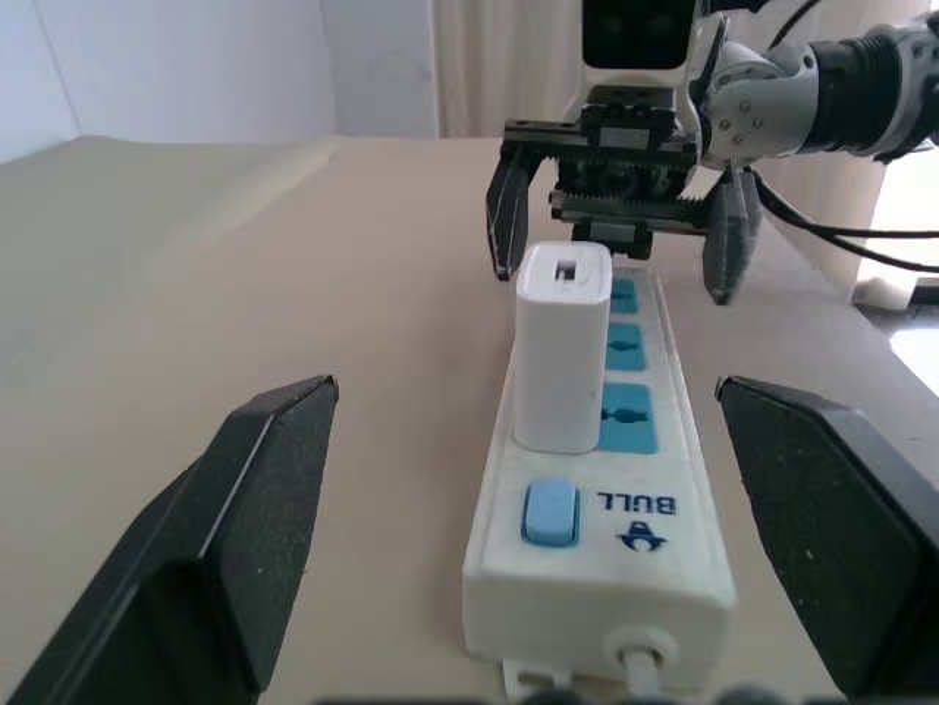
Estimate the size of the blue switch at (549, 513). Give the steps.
Actual span ~ 1.3 cm
Edge pixels: (524, 513), (578, 513)
Span in pixels = 578 - 524 = 54 px
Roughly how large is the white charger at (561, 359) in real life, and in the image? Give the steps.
Actual span ~ 6.0 cm
Edge pixels: (558, 453), (565, 243)
Span in pixels = sqrt((565 - 558)**2 + (453 - 243)**2) = 210 px
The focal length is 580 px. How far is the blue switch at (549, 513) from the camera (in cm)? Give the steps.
Depth = focal length * actual span / span in pixels = 580 * 1.3 / 54 = 14.0 cm
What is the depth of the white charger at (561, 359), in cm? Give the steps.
Depth = focal length * actual span / span in pixels = 580 * 6.0 / 210 = 16.6 cm
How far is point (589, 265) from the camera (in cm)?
15.9
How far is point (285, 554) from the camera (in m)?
0.076
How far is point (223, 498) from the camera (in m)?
0.063
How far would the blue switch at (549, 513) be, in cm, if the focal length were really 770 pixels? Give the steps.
Depth = focal length * actual span / span in pixels = 770 * 1.3 / 54 = 18.5 cm
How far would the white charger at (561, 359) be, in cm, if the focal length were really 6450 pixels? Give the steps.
Depth = focal length * actual span / span in pixels = 6450 * 6.0 / 210 = 184.3 cm
